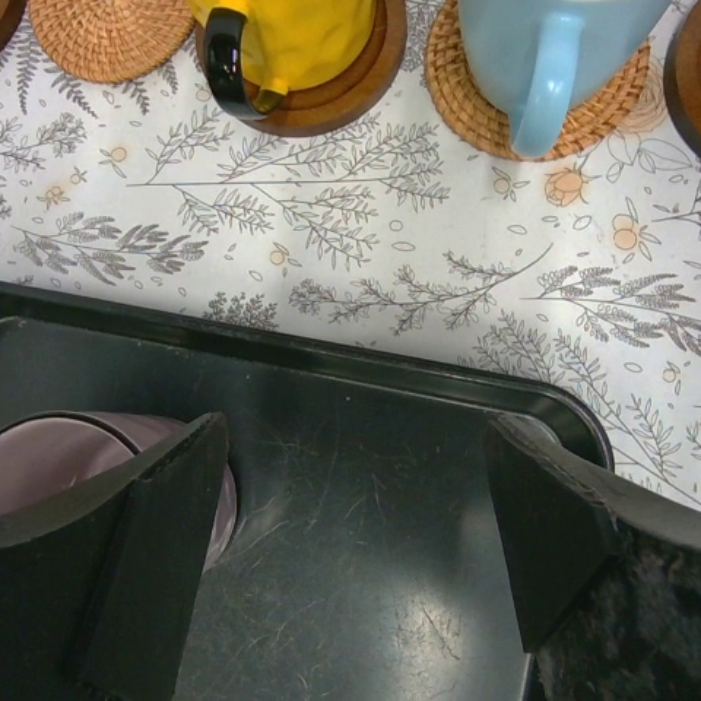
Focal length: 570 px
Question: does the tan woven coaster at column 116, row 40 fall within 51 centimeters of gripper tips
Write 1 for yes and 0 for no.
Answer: 1

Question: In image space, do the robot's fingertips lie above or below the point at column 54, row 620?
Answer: above

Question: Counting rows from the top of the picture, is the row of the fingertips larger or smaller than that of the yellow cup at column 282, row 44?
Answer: larger

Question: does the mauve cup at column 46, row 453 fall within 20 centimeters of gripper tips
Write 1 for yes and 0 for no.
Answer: 1

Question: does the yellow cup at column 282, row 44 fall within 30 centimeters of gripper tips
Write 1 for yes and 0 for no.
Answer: 1

